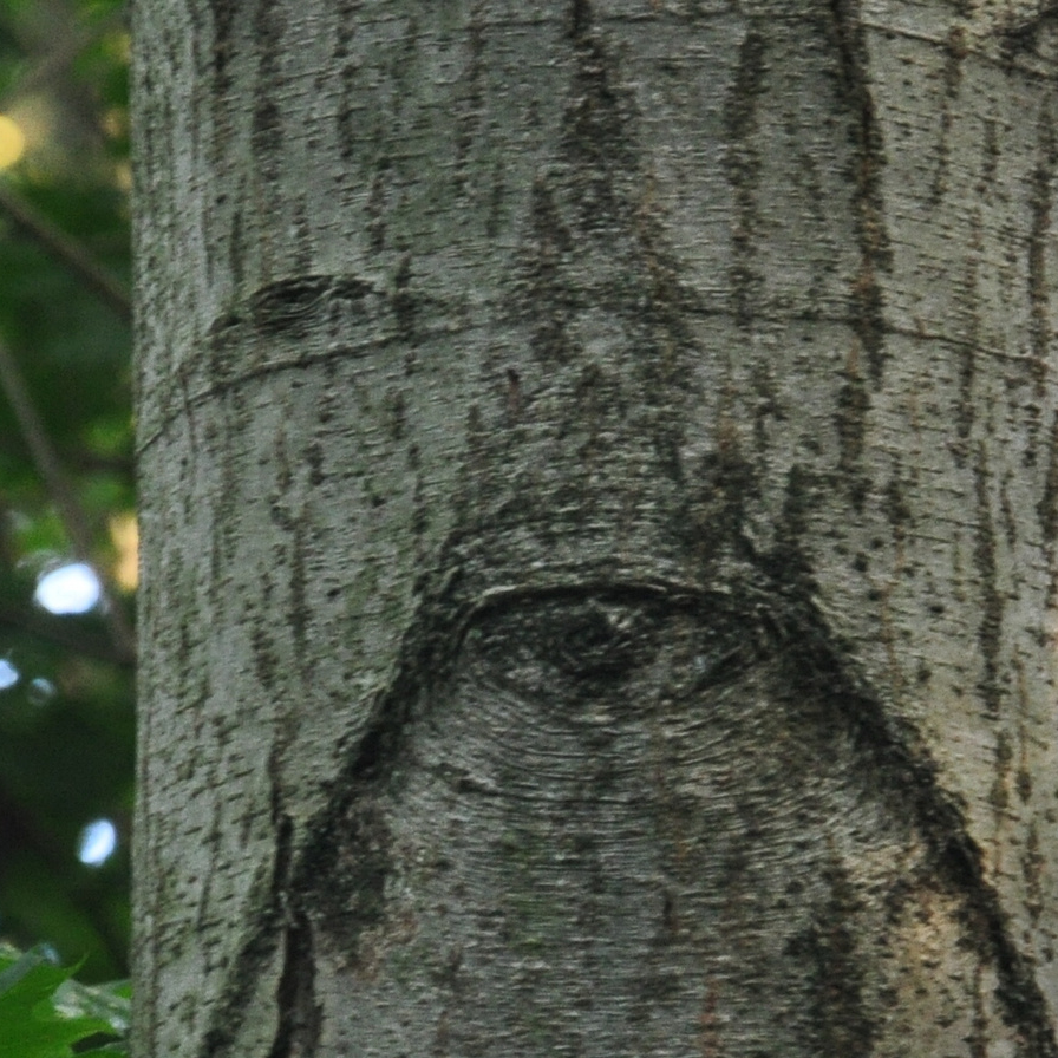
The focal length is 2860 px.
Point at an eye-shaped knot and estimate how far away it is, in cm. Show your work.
Pixel: (609, 647)
Endpoints: (464, 651), (763, 642)
Size in pixels = sqrt((763 - 464)**2 + (651 - 642)**2) = 299 px
Actual size ~ 9.5 cm
Depth = focal length * actual size / size in pixels = 2860 * 9.5 / 299 = 90.9 cm
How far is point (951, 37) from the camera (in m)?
0.966
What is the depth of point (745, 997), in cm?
88.9
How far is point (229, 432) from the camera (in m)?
0.967
